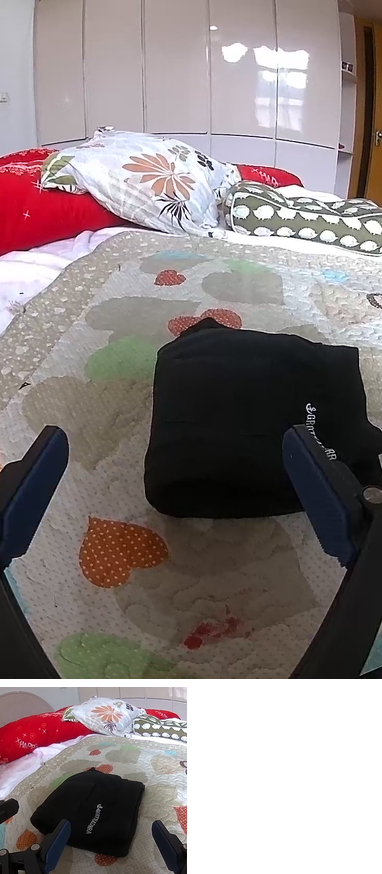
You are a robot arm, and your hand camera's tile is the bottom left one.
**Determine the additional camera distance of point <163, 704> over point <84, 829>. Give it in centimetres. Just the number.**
128.0

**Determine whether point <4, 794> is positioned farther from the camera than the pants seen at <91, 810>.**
yep

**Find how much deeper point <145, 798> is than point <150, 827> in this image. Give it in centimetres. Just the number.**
5.9

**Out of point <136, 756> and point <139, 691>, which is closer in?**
point <136, 756>

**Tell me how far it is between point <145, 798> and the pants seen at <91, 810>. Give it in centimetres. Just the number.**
12.6

